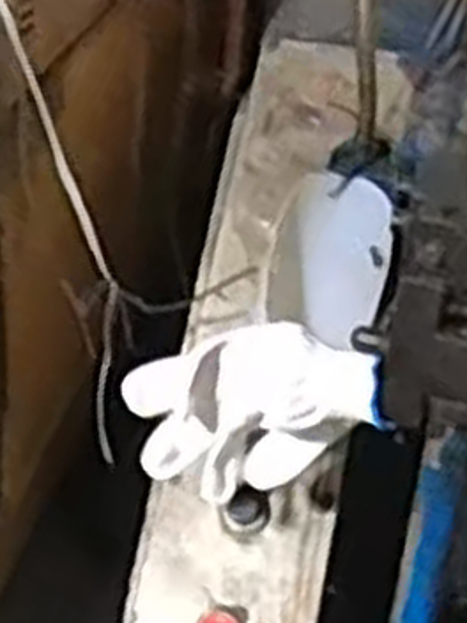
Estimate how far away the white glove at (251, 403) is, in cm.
83.5
